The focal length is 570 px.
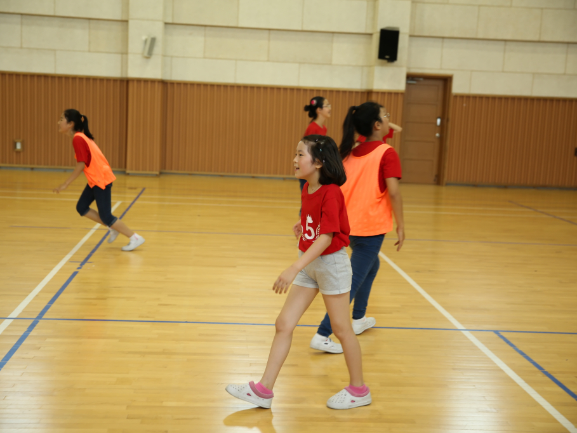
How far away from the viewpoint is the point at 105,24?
11730 mm

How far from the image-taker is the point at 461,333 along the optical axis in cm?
371

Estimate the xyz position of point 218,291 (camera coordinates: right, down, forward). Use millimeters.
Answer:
(-545, 576, 4400)

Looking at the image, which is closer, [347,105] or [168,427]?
[168,427]

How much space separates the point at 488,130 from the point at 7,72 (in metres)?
10.4

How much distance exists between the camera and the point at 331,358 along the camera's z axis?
3241mm

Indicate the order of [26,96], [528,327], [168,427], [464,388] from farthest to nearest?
1. [26,96]
2. [528,327]
3. [464,388]
4. [168,427]

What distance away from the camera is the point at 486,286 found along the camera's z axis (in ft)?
15.9

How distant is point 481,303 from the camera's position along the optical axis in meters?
4.38

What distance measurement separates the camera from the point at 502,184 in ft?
43.0

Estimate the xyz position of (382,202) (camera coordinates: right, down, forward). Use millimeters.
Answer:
(540, -82, 3286)

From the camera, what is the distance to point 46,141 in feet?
39.7

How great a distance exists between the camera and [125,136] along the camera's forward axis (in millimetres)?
12264

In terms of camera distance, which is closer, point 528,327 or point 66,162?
point 528,327

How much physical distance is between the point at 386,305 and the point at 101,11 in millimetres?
9938

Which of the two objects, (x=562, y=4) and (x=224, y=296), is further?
(x=562, y=4)

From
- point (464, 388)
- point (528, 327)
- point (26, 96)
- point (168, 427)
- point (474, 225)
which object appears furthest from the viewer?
point (26, 96)

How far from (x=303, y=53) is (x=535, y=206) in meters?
5.64

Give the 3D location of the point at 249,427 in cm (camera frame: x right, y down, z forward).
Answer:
(-17, 90, 243)

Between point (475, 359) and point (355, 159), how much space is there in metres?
1.33

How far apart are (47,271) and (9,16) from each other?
893 cm

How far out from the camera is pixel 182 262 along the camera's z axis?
521 cm

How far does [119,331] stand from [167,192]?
650 cm
